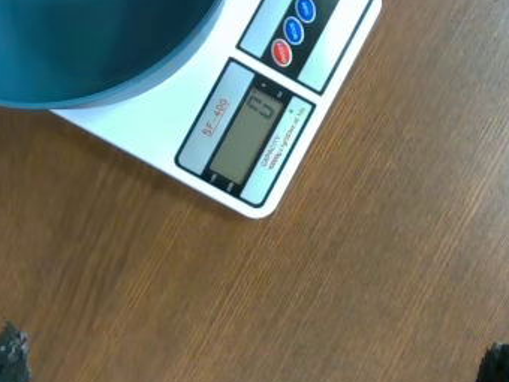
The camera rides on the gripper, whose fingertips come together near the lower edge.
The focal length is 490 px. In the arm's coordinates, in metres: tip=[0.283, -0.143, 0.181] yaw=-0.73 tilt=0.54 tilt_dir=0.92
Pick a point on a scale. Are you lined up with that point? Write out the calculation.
Scale: pixel (217, 119)
Spot straight below the gripper: (274, 278)
Offset right in the picture ≈ -0.030 m
Offset up in the picture ≈ 0.090 m
Picture right, in the arm's axes = (cos(yaw), sin(yaw)) = (cos(-0.73), sin(-0.73)) = (0.745, -0.667)
Picture up, in the arm's axes = (-sin(yaw), cos(yaw)) = (0.667, 0.745)
Move = offset right × picture right + offset up × picture up = -0.030 × (0.745, -0.667) + 0.090 × (0.667, 0.745) = (0.038, 0.087) m
Target = tip + move = (0.283, -0.143) + (0.038, 0.087) = (0.321, -0.056) m
Distance to move = √(0.038² + 0.087²) = 0.095 m
Lined up (within 0.02 m)? 0.095 ≥ 0.02, so no
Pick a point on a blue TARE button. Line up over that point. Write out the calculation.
Blue TARE button: pixel (304, 3)
Spot straight below the gripper: (274, 278)
Offset right in the picture ≈ 0.018 m
Offset up in the picture ≈ 0.157 m
Picture right, in the arm's axes = (cos(yaw), sin(yaw)) = (cos(-0.73), sin(-0.73)) = (0.745, -0.667)
Picture up, in the arm's axes = (-sin(yaw), cos(yaw)) = (0.667, 0.745)
Move = offset right × picture right + offset up × picture up = 0.018 × (0.745, -0.667) + 0.157 × (0.667, 0.745) = (0.118, 0.105) m
Target = tip + move = (0.283, -0.143) + (0.118, 0.105) = (0.401, -0.038) m
Distance to move = √(0.118² + 0.105²) = 0.158 m
Already lined up (within 0.02 m)? 0.158 ≥ 0.02, so no
